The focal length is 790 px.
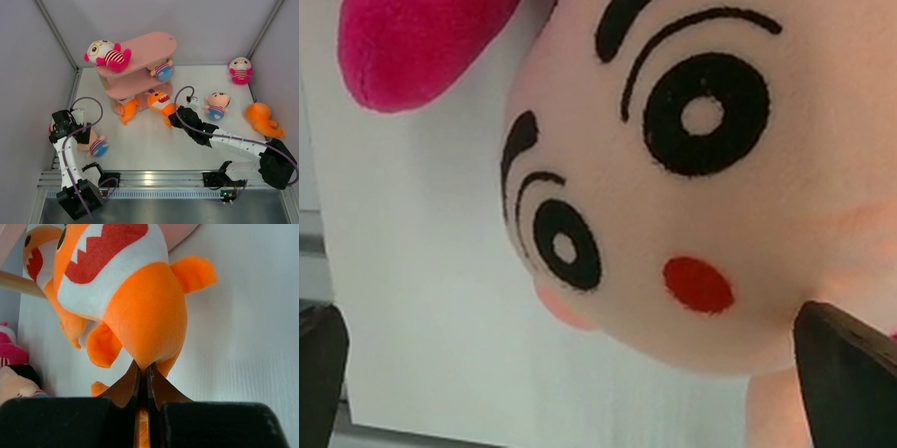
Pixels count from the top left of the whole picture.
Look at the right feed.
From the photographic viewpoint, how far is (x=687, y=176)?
0.462 feet

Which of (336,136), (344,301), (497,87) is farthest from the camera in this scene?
(344,301)

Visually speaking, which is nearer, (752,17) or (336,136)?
(752,17)

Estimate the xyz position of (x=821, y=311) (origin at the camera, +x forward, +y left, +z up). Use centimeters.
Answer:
(13.8, -3.8, -1.5)

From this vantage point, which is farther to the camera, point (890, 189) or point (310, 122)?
point (310, 122)

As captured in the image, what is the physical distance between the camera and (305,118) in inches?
10.98

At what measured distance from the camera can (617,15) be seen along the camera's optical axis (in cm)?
14.6

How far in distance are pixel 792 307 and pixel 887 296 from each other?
0.02m

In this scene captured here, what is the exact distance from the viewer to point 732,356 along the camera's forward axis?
6.39 inches

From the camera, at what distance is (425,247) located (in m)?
0.27

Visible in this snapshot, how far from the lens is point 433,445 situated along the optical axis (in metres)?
0.31

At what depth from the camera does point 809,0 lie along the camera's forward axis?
130 millimetres

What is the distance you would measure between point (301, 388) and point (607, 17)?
0.280ft

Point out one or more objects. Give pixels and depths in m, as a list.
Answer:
- peach-headed doll (774, 144): 0.135 m

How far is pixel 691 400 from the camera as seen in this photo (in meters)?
0.28

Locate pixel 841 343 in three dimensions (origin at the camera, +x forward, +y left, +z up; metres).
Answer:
(0.125, -0.038, -0.019)

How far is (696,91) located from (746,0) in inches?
0.67

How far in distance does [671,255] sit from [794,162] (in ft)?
0.09
